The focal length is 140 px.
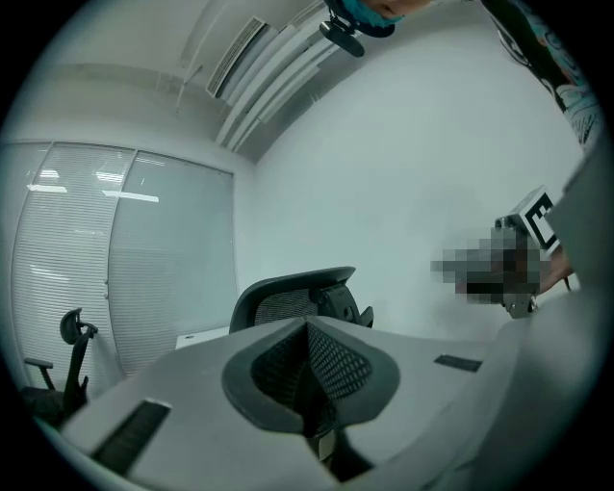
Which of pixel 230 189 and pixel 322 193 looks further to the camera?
pixel 230 189

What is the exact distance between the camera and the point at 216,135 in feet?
4.38

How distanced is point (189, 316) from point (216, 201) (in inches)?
41.77

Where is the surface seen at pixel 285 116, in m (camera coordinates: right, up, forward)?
(-0.246, 1.487, 1.328)

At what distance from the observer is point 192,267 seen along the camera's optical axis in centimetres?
100.6

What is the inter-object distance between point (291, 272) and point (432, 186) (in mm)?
1090

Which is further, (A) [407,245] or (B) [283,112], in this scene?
(B) [283,112]

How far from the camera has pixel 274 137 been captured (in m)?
1.44

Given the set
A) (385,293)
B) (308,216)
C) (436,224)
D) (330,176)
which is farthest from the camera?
(308,216)

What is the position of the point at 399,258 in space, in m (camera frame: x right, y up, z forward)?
(0.462, -0.065, 0.652)

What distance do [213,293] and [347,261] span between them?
3.658 ft

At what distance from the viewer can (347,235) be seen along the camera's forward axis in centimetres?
84.8

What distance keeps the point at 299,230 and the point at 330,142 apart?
706mm

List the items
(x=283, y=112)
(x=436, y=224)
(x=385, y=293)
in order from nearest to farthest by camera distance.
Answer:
1. (x=436, y=224)
2. (x=385, y=293)
3. (x=283, y=112)

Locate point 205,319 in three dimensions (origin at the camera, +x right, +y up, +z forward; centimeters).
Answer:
(-83.2, -60.7, 97.5)

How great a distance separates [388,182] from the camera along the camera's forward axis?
27.04 inches

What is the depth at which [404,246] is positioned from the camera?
2.090 ft

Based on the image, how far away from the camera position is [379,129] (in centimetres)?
69.2

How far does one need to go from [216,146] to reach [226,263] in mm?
1351

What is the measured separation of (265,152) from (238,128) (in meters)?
0.42

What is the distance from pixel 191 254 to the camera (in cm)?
101.3

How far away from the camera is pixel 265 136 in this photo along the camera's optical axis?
158.0 centimetres

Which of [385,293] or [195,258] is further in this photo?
[195,258]
